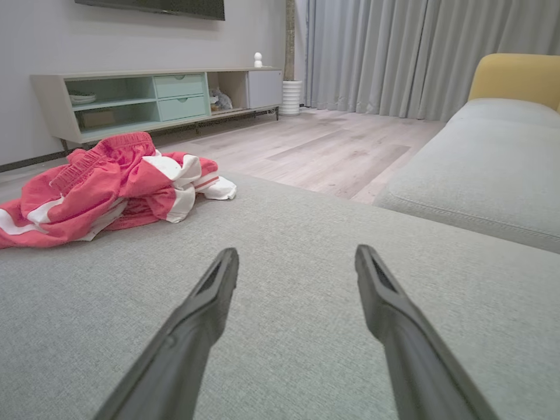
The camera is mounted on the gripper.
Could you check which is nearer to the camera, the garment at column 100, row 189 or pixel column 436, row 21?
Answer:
The garment at column 100, row 189 is nearer the lens.
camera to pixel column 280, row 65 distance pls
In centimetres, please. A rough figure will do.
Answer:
Approximately 358 cm.
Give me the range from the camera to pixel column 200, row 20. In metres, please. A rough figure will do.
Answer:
Looks like 2.63 m.
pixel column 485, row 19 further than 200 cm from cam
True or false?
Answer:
true
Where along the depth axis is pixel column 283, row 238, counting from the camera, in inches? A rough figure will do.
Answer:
Maybe 13 in.
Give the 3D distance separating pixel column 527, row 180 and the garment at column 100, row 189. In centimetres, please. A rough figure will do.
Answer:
Estimated: 74 cm.
